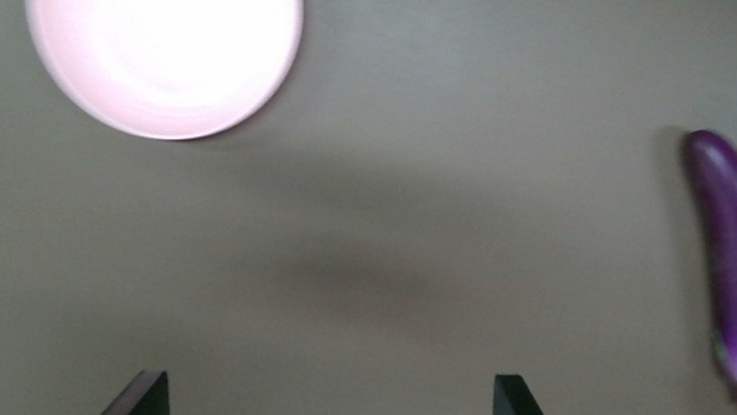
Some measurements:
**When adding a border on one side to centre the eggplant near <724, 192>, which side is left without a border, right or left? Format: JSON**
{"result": "left"}

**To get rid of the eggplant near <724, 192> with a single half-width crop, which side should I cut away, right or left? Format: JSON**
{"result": "right"}

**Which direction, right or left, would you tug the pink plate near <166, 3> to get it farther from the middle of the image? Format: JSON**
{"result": "left"}

